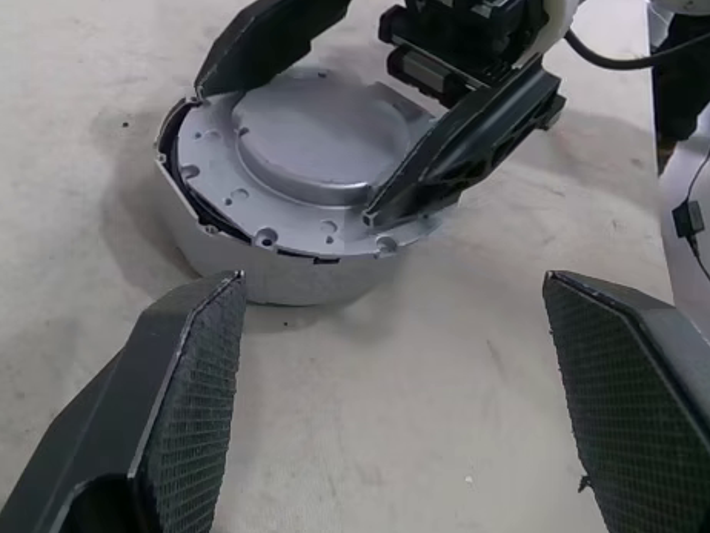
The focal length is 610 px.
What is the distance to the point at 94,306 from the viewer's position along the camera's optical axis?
0.165 meters

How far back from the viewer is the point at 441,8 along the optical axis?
0.626 ft

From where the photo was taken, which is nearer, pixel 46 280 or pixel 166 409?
pixel 166 409

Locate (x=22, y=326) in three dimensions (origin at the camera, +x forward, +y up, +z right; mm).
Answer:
(157, -16, -87)

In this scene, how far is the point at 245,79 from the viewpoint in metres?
0.207

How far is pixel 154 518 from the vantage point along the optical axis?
0.203 ft

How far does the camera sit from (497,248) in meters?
0.214

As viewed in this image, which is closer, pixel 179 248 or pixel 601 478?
pixel 601 478

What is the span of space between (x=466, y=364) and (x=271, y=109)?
0.104m

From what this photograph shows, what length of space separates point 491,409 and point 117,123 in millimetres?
157

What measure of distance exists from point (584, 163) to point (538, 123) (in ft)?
0.252

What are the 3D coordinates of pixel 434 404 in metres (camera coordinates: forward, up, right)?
(0.172, -0.039, 0.022)

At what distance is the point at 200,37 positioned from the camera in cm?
25.3

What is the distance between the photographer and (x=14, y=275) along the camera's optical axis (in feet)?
0.541

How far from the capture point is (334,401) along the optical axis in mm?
165

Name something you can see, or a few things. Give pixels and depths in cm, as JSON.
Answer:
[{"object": "silver lid", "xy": [314, 142], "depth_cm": 19.3}, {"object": "motor housing", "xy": [292, 268], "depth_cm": 17.0}]

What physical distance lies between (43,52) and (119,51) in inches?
1.09

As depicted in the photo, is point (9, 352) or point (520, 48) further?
point (520, 48)
